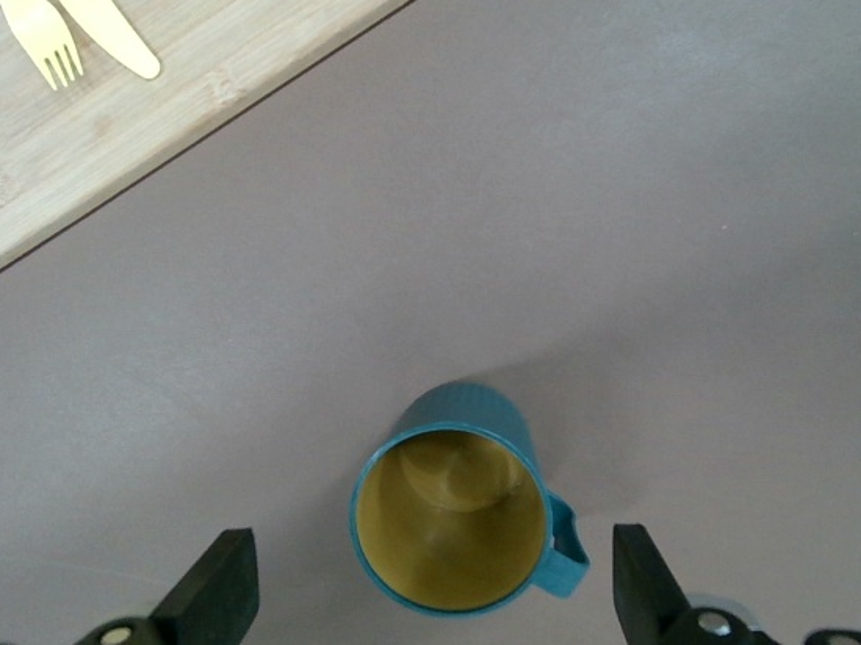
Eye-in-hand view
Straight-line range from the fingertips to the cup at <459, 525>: 16cm.
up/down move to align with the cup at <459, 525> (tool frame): 7cm down.
